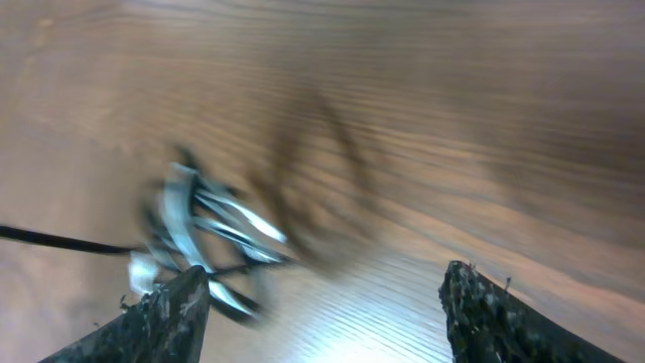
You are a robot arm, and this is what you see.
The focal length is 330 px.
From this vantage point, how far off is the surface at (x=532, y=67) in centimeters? about 21.9 centimetres
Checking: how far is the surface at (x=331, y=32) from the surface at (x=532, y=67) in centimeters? about 17.5 centimetres
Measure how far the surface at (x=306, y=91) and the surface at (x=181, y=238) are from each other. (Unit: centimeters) about 20.1 centimetres
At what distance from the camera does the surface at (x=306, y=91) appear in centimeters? about 31.1 centimetres
